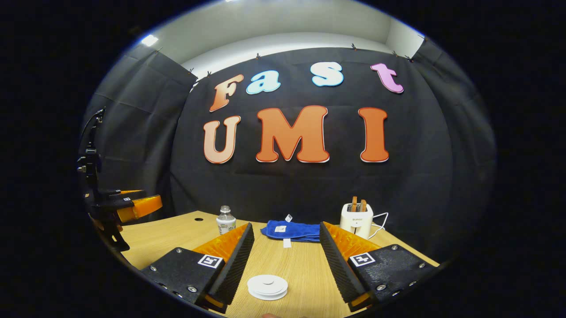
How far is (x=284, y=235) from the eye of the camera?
54.0 cm

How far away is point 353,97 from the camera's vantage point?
23.85 inches

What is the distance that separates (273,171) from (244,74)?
869mm

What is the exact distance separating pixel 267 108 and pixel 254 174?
41.2 centimetres

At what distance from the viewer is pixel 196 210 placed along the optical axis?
793 millimetres

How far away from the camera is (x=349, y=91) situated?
618 millimetres

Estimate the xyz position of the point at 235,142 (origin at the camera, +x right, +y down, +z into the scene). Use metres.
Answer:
(-0.272, -0.125, 0.750)

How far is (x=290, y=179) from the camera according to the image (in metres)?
0.67

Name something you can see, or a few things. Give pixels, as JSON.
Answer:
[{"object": "wooden table", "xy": [305, 274]}, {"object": "white teacup lid", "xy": [267, 287]}]

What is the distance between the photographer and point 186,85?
964 mm

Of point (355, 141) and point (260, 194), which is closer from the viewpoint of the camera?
point (355, 141)

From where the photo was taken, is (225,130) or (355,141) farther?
(225,130)

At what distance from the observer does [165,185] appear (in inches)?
29.57

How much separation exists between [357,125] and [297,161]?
35.4cm

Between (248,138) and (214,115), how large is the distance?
368mm

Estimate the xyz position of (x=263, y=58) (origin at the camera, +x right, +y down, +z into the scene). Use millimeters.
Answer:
(-169, -979, 858)

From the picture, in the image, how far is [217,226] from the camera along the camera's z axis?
0.60 metres
